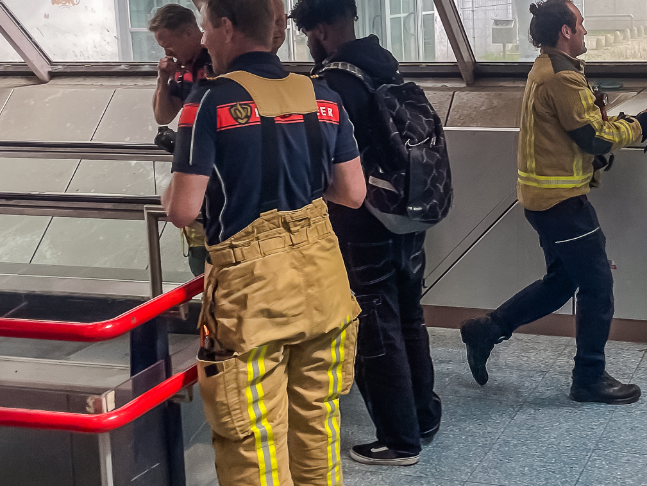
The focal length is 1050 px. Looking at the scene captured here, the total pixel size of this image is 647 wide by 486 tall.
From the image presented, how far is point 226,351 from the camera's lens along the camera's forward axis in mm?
2663

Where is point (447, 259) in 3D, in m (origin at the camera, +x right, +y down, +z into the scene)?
(0.63, 0.08, 5.28)

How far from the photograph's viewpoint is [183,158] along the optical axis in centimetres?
262

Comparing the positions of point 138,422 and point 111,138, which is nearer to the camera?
point 138,422

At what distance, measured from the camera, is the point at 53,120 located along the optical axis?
8.01 metres

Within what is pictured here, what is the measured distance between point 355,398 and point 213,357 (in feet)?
6.38

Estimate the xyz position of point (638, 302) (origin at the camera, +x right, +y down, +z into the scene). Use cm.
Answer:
(151, 28, 491)

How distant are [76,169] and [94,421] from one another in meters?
4.12

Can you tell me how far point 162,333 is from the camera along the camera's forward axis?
9.75 feet

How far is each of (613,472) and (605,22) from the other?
10.8 ft

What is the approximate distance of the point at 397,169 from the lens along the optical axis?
3549 mm

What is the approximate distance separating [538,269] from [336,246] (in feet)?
7.83

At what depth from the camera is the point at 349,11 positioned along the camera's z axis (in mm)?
3568

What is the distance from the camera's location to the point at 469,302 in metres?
5.27

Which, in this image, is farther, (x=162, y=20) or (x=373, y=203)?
(x=162, y=20)

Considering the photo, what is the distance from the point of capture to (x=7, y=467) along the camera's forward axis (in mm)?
3885

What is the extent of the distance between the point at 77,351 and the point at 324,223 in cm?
125

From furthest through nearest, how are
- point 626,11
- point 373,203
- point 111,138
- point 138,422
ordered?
point 111,138 → point 626,11 → point 373,203 → point 138,422

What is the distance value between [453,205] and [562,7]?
4.81 feet

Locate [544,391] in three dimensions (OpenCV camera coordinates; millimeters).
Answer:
(946, 636, 4402)

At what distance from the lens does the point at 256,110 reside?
2.68 m

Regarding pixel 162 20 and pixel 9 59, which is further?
pixel 9 59

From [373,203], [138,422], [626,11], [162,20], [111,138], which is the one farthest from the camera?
[111,138]
